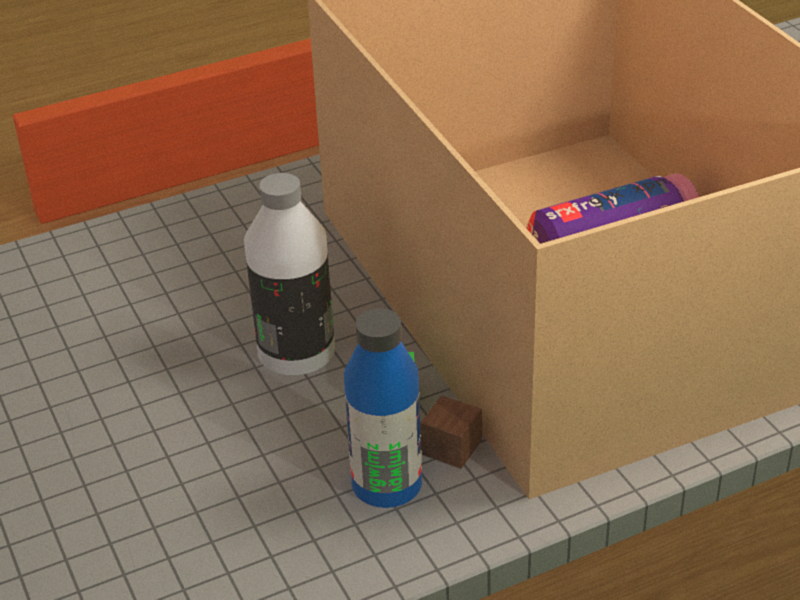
Question: Which of these two is further from the camera: the cube seen at (x=451, y=431), the point at (x=135, y=180)?
Answer: The point at (x=135, y=180)

Question: At what distance from the camera does the bottle seen at (x=289, y=281) appear, in centimetres? A rough figure will do. Write numbers in words.
Answer: One hundred seven centimetres

Question: Please report the distance between the lens and the point at (x=608, y=234). Measure in centimetres. A rough figure will do. Write numbers in words.
Answer: Ninety centimetres

Question: How distant is the bottle seen at (x=289, y=281) from the cube seen at (x=451, y=431), in centimetres? A rough figure will do. Write numbers in words.
Answer: Seventeen centimetres

Question: Is the point at (x=405, y=235) nearer the camera than the point at (x=541, y=152), or is it the reverse?
Answer: The point at (x=405, y=235)

Question: Distance of the point at (x=787, y=407) from camera < 210 centimetres?
Answer: Yes

Question: What distance separates the point at (x=608, y=234) from the point at (x=541, y=152), in centimetres? A rough figure will do. Write numbers in words.
Answer: Forty-eight centimetres

